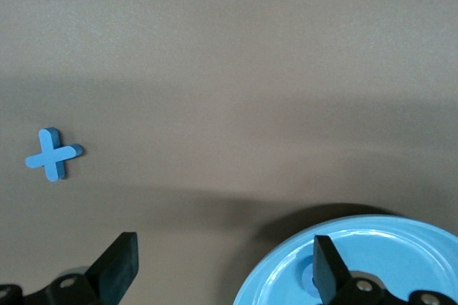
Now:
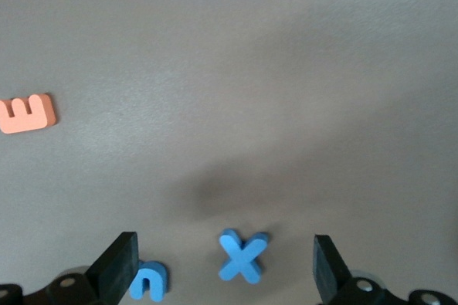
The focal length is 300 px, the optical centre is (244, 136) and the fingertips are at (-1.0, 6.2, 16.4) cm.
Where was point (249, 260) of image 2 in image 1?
[56, 160]
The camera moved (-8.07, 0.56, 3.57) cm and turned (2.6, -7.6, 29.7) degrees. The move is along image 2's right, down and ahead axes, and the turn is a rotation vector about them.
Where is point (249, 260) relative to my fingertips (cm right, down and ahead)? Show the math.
Match in image 1: (56, 160)
Lens distortion: small
Corrected for the turn = (56, 160) rotated by (-2.6, 7.6, -29.7) degrees = (141, 247)
Shift in x = 141 − 249 = -108 px
Pixels from centre = 141 − 244 = -103 px
Depth = (focal length × move right − pixels from centre × move ahead) ÷ shift = (300 × (-8.07) − (-103) × 3.57) ÷ (-108) = (-2421 − (-367.71)) ÷ (-108) = -2053.29 ÷ (-108) = 19.0 cm
Right of the camera = (x − centre x) × depth ÷ focal length = (249 − 244) × 19.0 ÷ 300 = 0.3 cm
Down from the camera = (y − centre y) × depth ÷ focal length = (260 − 136) × 19.0 ÷ 300 = 7.9 cm
Offset = (right, down, depth) − fingertips = (0.3, 7.9, 19.0) − (-1.0, 6.2, 16.4) = (1.3, 1.7, 2.6) cm
Between the fingers? no
